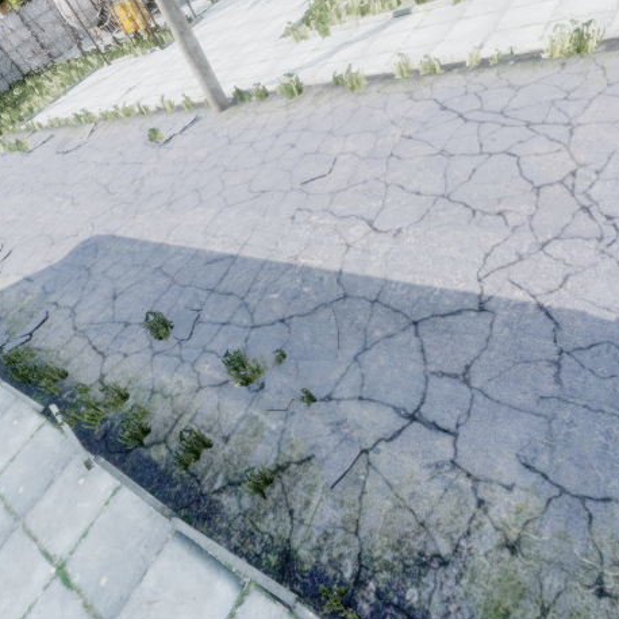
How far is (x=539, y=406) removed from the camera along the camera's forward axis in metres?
3.79

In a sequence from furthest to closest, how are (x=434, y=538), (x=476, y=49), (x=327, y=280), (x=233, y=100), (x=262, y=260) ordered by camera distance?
(x=233, y=100) > (x=476, y=49) > (x=262, y=260) > (x=327, y=280) > (x=434, y=538)

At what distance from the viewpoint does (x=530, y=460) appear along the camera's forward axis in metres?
3.55

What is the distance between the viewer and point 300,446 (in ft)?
14.2

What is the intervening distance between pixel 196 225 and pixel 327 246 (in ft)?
10.0

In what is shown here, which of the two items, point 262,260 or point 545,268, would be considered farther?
point 262,260

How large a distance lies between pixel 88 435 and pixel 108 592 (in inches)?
78.7

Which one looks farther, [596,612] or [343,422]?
[343,422]

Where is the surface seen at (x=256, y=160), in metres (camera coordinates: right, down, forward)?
(-1.11, -3.08, 8.80)

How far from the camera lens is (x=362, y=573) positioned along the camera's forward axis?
136 inches

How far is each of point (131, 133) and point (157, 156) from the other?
10.1 feet

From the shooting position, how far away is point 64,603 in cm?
416

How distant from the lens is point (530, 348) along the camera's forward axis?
4145 millimetres

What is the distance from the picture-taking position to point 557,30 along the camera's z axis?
771 cm

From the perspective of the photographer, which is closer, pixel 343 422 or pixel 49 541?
pixel 343 422

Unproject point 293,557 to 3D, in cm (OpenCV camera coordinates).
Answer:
(-14, 210, 370)

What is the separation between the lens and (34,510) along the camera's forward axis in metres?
5.02

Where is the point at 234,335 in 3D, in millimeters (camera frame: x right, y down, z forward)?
(-998, 344, 5692)

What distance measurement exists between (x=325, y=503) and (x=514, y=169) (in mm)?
4802

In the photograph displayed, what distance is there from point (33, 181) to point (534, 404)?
15.7 meters

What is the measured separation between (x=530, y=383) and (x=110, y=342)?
5711 millimetres

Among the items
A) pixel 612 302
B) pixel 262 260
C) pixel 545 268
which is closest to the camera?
pixel 612 302

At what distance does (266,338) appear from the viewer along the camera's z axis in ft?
17.9
